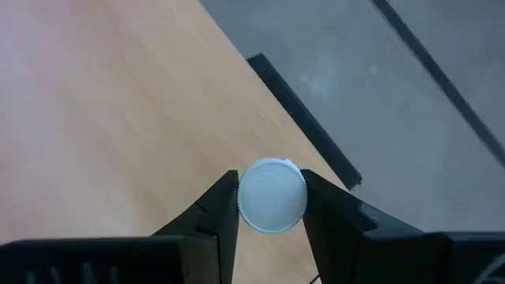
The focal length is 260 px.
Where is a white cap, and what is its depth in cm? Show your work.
Pixel: (271, 196)
Edges: (272, 158), (272, 233)
Apparent size = 233 - 158 = 75 px
Real size: about 2.7 cm
Depth = focal length * real size / apparent size = 260 * 2.7 / 75 = 9.4 cm
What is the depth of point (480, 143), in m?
1.304
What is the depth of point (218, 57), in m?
0.180
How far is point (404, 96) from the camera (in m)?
1.245
